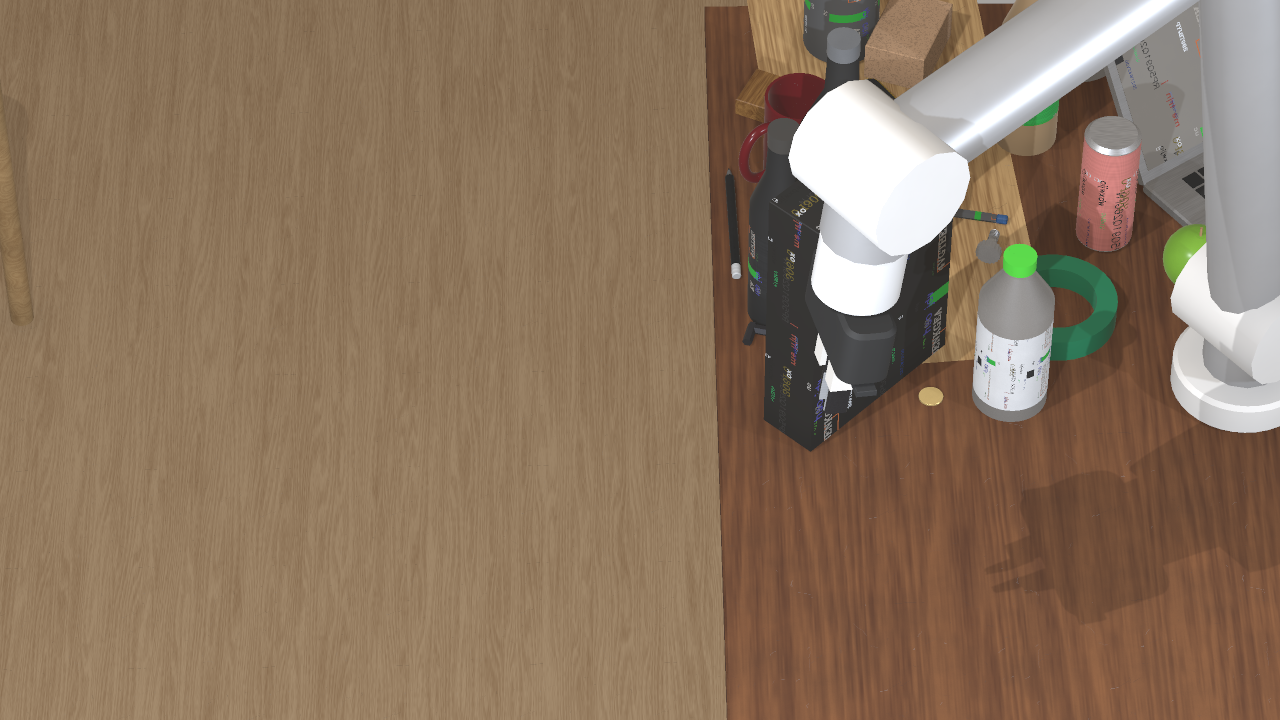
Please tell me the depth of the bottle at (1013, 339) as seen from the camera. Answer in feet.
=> 13.5 ft
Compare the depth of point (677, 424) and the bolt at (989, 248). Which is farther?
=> point (677, 424)
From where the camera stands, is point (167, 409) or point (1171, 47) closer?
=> point (1171, 47)
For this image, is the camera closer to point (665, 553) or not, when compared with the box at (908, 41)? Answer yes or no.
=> no
